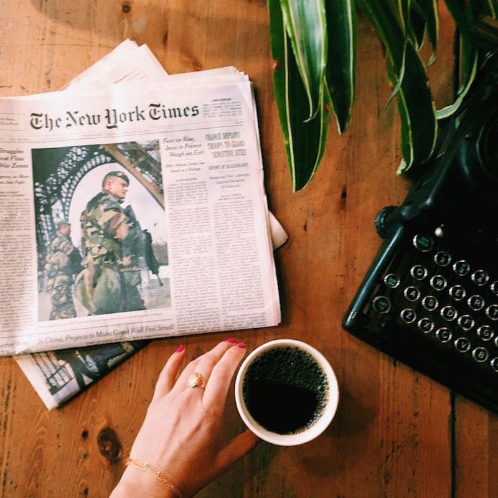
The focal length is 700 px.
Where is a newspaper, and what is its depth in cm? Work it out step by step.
Position in the image: (182, 225)
Edges: (122, 65), (169, 334)
Size in pixels = sqrt((169 - 122)^2 + (334 - 65)^2) = 273 px
True size ≈ 26.5 cm
Distance = focal length * true size / size in pixels = 700 * 26.5 / 273 = 67.9 cm
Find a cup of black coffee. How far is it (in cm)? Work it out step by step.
Position in the image: (286, 391)
Edges: (266, 343), (306, 441)
Size in pixels = sqrt((306 - 266)^2 + (441 - 343)^2) = 106 px
True size ≈ 9.5 cm
Distance = focal length * true size / size in pixels = 700 * 9.5 / 106 = 62.7 cm
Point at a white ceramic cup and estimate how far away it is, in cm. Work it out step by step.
Position in the image: (321, 414)
Edges: (253, 352), (320, 432)
Size in pixels = sqrt((320 - 253)^2 + (432 - 352)^2) = 104 px
True size ≈ 9.2 cm
Distance = focal length * true size / size in pixels = 700 * 9.2 / 104 = 61.9 cm
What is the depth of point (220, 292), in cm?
67.4
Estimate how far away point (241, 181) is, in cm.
68.3
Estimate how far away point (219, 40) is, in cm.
69.3
